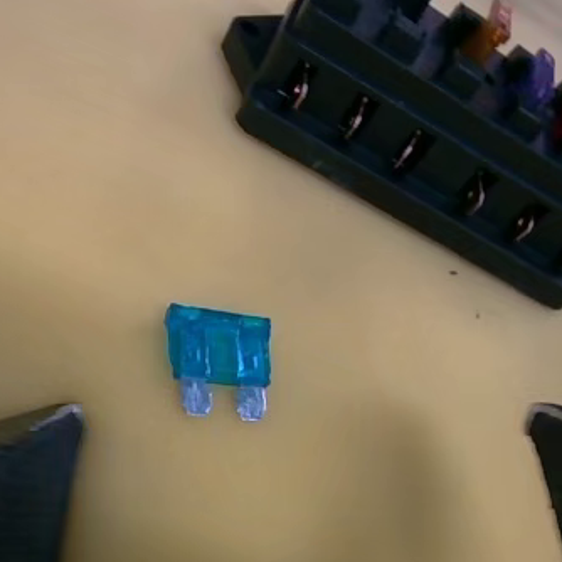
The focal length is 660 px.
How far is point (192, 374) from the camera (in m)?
0.109
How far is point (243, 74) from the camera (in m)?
0.162
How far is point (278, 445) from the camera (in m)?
0.115
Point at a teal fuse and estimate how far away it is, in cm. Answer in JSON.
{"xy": [219, 352], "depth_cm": 11.2}
